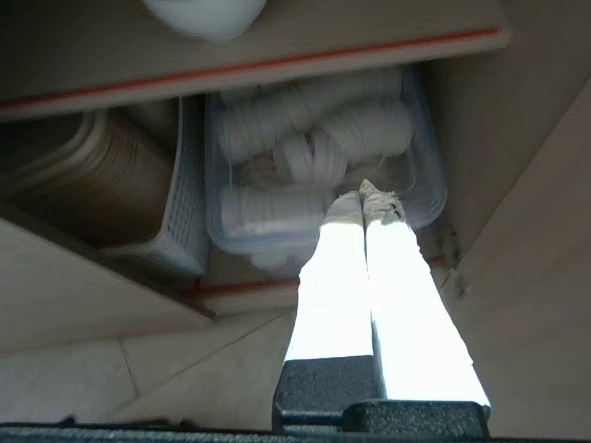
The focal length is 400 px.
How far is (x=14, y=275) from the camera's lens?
411 millimetres

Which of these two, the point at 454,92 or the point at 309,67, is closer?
the point at 309,67

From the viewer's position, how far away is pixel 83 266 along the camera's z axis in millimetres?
406

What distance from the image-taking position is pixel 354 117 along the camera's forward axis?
1.817 ft

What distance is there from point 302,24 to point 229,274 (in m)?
0.47

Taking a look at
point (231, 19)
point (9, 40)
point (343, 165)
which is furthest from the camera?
point (343, 165)

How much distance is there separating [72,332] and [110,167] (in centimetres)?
33.0

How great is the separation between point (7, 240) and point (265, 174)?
0.30 metres

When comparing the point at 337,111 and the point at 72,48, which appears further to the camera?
the point at 337,111

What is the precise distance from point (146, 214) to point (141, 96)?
26.7 cm

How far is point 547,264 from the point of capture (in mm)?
308

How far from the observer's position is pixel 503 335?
442mm

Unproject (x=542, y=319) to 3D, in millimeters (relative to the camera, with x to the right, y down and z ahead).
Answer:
(225, 89, 338)

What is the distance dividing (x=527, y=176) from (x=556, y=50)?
100 millimetres

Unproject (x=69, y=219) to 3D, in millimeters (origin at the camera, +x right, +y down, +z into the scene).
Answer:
(-302, -3, 558)

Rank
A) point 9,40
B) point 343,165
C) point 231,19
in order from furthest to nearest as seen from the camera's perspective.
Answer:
1. point 343,165
2. point 9,40
3. point 231,19

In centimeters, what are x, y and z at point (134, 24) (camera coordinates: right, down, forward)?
(-15.0, -18.5, 38.3)

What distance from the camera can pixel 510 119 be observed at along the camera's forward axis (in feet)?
1.07

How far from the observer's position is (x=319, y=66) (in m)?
0.34

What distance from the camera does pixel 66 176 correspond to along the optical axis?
1.565 feet

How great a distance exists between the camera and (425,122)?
0.53 meters

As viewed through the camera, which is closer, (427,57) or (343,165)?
(427,57)

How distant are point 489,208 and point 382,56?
0.654 ft
